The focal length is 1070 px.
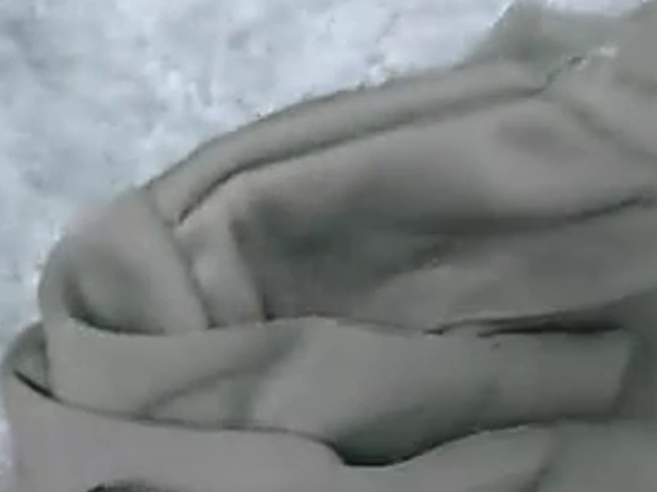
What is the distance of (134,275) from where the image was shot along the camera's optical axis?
0.13 meters

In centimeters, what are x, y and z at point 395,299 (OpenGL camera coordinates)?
(0.9, -0.7, -14.2)

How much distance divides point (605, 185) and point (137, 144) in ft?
0.20

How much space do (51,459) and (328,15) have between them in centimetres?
6.7

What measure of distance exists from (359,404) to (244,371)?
0.02 metres

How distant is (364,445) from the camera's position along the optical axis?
0.458ft

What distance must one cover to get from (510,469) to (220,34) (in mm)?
68

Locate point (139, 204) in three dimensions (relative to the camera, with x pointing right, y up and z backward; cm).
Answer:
(-2.4, 0.5, -13.4)

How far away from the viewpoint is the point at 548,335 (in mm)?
145

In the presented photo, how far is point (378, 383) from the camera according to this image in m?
0.14

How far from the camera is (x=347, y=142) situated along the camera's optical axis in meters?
0.13

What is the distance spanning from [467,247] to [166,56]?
46 millimetres

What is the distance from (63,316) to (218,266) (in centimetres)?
2.0

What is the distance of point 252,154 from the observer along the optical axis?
135mm

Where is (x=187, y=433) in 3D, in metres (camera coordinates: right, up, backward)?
(-0.017, -0.023, -0.130)

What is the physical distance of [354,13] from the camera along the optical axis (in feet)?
0.47

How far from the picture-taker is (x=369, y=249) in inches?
5.46

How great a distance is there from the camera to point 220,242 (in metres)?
0.13
